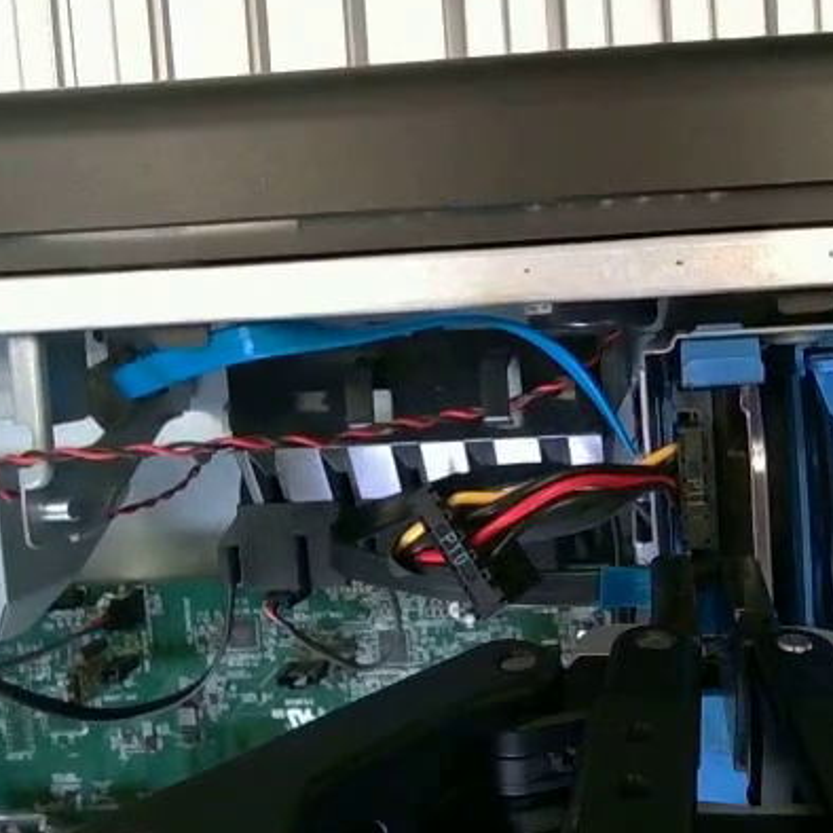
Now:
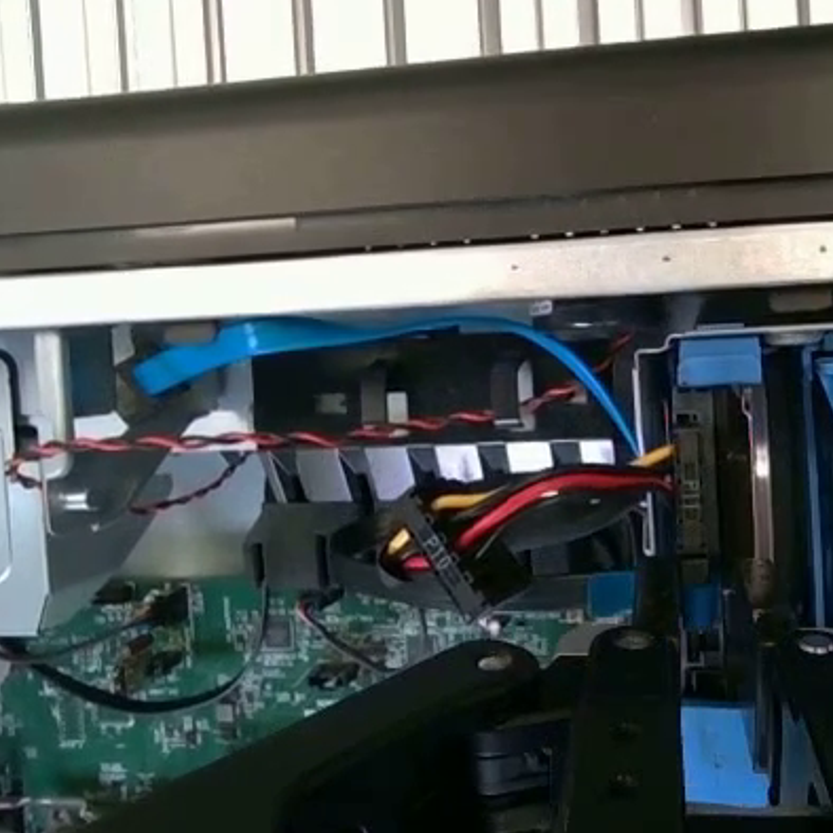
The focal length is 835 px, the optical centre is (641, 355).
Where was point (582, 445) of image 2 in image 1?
[571, 440]
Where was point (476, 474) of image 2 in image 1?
[463, 470]
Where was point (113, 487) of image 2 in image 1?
[92, 495]
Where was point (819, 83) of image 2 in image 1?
[828, 91]
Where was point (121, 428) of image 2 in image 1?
[98, 433]
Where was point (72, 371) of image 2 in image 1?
[51, 377]
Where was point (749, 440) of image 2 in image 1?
[747, 437]
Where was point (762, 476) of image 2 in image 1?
[759, 472]
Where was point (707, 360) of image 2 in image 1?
[711, 361]
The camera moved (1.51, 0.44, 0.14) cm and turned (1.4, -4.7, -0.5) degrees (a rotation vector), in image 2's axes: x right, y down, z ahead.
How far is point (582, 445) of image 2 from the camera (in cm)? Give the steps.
In image 1: (571, 440)
Lens distortion: small
Without the rotation = (571, 440) rotated by (-1.4, 4.7, 0.5) degrees = (639, 460)
Disparity in x = 639 - 582 = 57 px
Pixels from centre = 639 - 641 = -2 px
Depth = (focal length · move right - pixels from centre · move ahead) / disparity = (835 · 1.51 - (-2) · 0.14) / 57 = (1260.85 - (-0.28)) / 57 = 1261.13 / 57 = 22.1 cm
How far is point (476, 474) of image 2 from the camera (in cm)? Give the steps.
In image 1: (463, 470)
Lens distortion: small
Without the rotation = (463, 470) rotated by (-1.4, 4.7, 0.5) degrees = (532, 488)
Disparity in x = 532 - 476 = 56 px
Pixels from centre = 532 - 641 = -109 px
Depth = (focal length · move right - pixels from centre · move ahead) / disparity = (835 · 1.51 - (-109) · 0.14) / 56 = (1260.85 - (-15.26)) / 56 = 1276.11 / 56 = 22.8 cm
